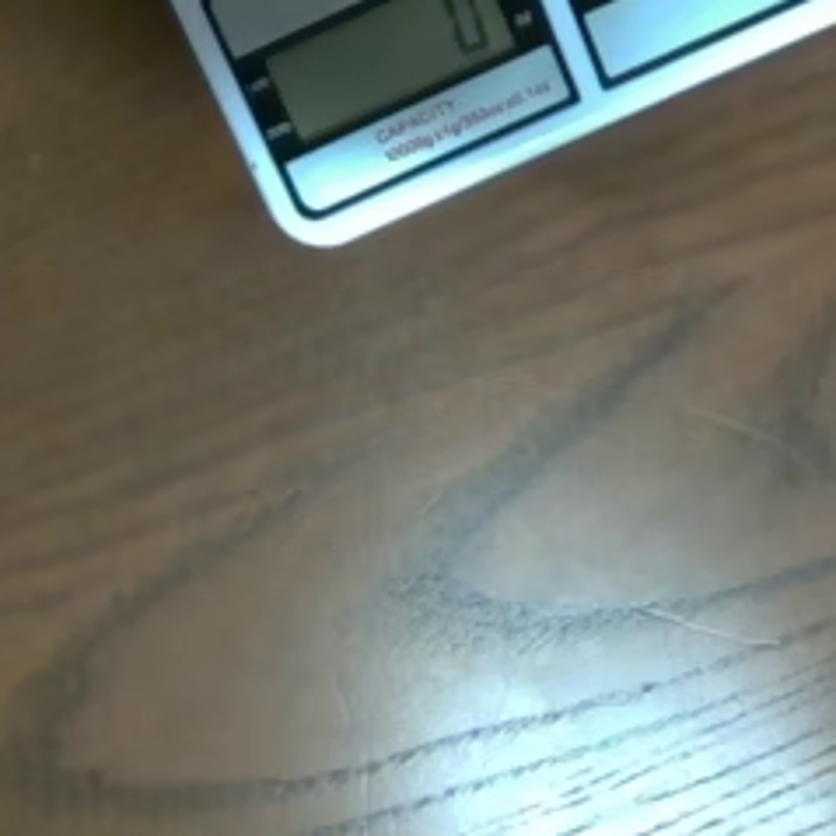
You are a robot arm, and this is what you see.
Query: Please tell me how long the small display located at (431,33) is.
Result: 5.2 cm end to end.
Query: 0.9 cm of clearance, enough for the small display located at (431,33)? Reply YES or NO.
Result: NO.
